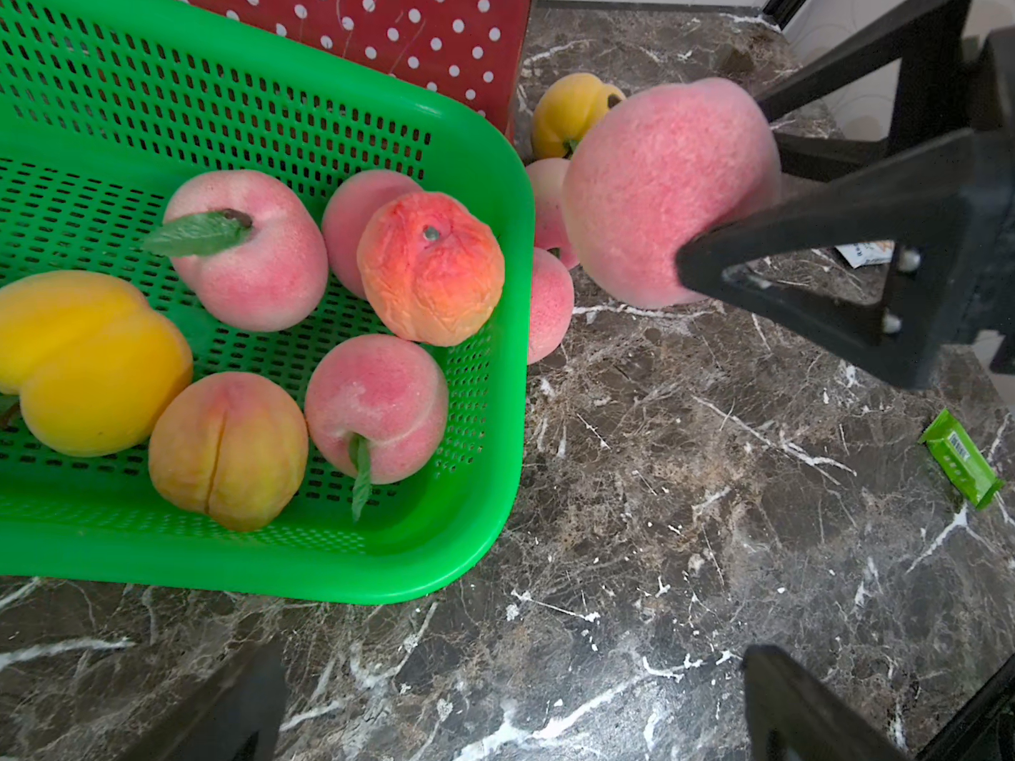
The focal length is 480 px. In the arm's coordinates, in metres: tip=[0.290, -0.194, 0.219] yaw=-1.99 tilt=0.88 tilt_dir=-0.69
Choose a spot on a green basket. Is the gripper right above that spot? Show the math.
Green basket: at (498, 413)
Going straight down, the gripper lands at: (398, 617)
Offset right in the image ≈ 0.032 m
Offset up in the image ≈ 0.092 m
Image right, in the arm's axes = (cos(yaw), sin(yaw)) = (cos(-1.99), sin(-1.99)) = (-0.407, -0.913)
Image up, in the arm's axes = (-sin(yaw), cos(yaw)) = (0.913, -0.407)
Move = offset right × image right + offset up × image up = 0.032 × (-0.407, -0.913) + 0.092 × (0.913, -0.407) = (0.071, -0.067) m
Goal = tip + move = (0.290, -0.194) + (0.071, -0.067) = (0.361, -0.261) m
Distance to move = √(0.071² + (-0.067)²) = 0.098 m
Lined up (within 0.02 m)? 0.098 ≥ 0.02, so no
